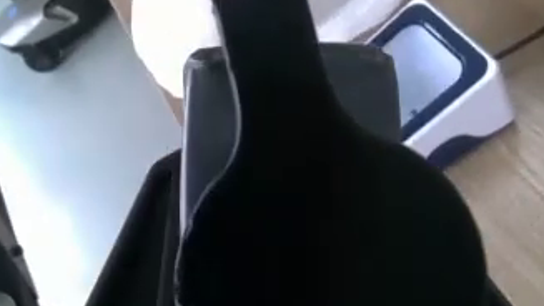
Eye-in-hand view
the spot at (89, 0) compared to the spot at (102, 208), nearer: the spot at (102, 208)
estimated depth of the spot at (34, 172): 1.8 m
distance from camera to the spot at (115, 220): 1.5 m
the spot at (539, 120) range from camera: 0.4 m
the spot at (113, 115) depth: 1.7 m
distance the spot at (102, 208) to the spot at (89, 0): 0.8 m
the spot at (513, 70) observed depth: 0.4 m
Euclidean distance the spot at (34, 172) to the spot at (115, 220): 0.5 m
